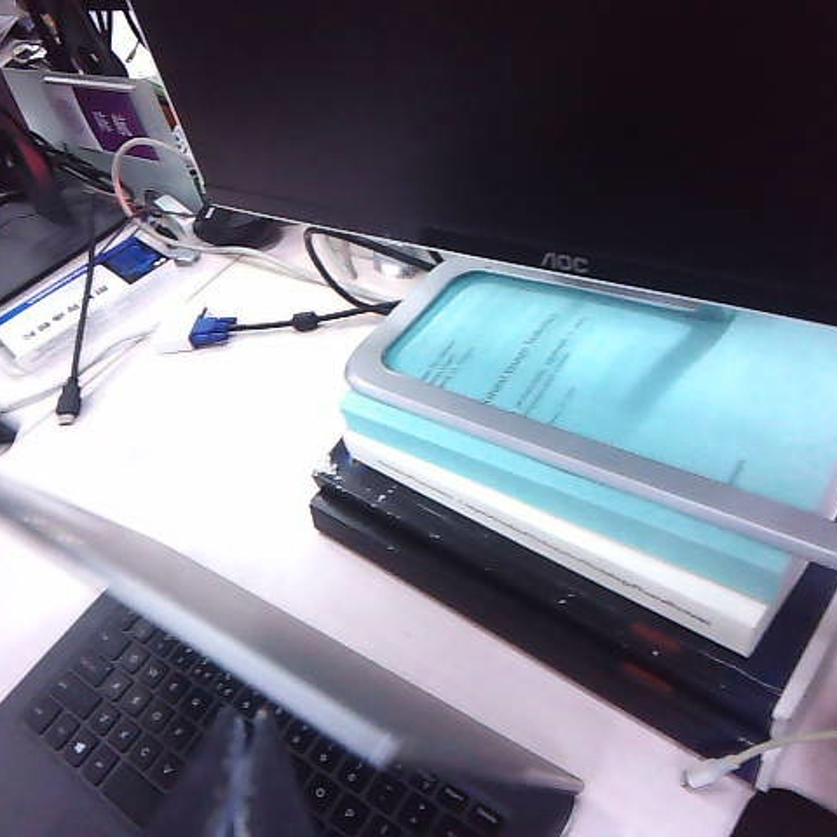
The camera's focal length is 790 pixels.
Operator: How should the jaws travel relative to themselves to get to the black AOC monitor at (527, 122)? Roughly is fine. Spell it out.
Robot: right eighty-seven millimetres, up twelve millimetres, forward two hundred eighty-nine millimetres
